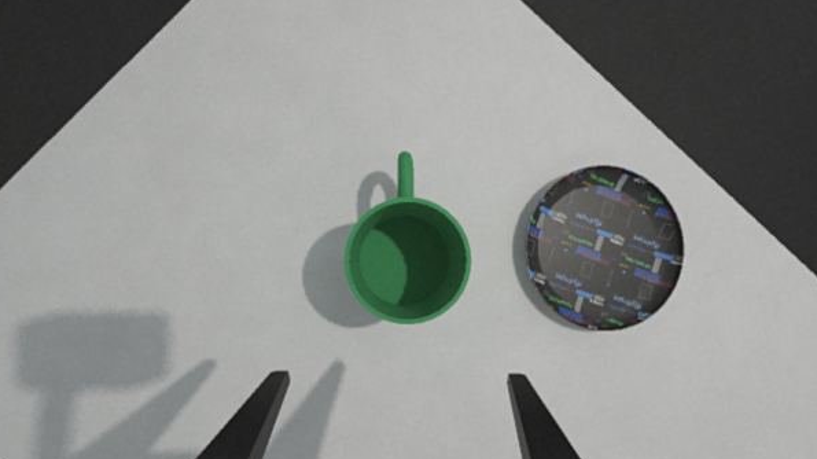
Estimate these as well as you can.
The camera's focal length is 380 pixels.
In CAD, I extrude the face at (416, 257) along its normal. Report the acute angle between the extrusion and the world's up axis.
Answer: 0°
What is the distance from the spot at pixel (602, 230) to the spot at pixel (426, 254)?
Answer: 14.9 centimetres
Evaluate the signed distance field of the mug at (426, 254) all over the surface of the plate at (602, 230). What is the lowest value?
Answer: 5.7 centimetres
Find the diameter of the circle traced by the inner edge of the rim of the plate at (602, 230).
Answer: 13.2 centimetres
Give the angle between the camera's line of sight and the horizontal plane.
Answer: 85°
